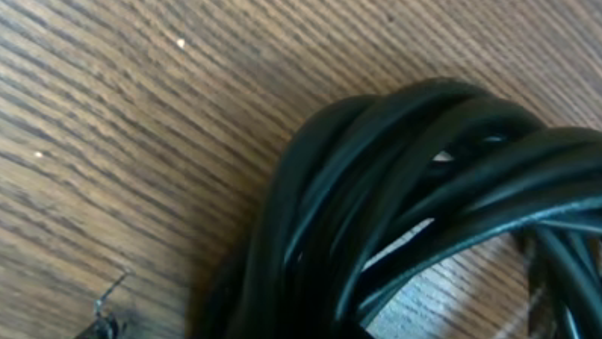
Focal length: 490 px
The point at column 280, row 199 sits 0.088 m from the camera.
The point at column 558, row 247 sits 0.118 m from the camera.
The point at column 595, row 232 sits 0.106 m from the camera.
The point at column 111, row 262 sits 0.093 m from the camera.
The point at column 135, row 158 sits 0.091 m from the camera.
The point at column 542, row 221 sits 0.101 m from the camera.
